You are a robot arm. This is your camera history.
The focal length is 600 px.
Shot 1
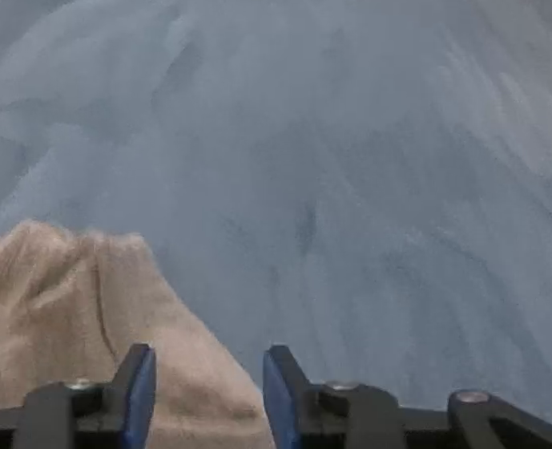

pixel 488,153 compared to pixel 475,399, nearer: Pixel 475,399.
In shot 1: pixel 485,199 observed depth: 48.0 cm.
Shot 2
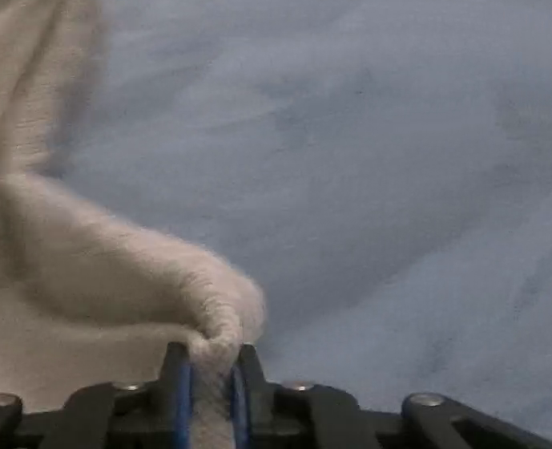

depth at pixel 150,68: 36.1 cm.
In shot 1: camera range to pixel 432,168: 50.3 cm.
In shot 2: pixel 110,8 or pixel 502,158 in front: Pixel 502,158.
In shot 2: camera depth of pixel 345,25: 37.8 cm.
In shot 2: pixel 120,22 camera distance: 38.1 cm.
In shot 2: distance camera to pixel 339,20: 38.0 cm.
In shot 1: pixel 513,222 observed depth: 46.5 cm.
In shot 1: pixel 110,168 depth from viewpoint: 47.1 cm.
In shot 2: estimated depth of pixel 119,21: 38.0 cm.
